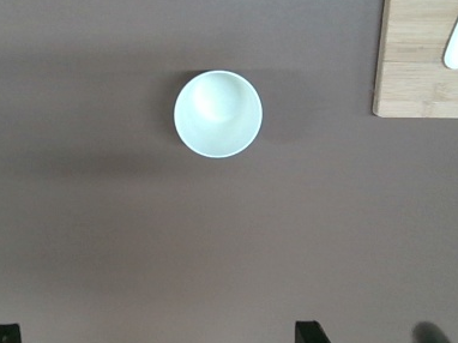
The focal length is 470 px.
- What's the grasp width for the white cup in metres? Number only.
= 0.077
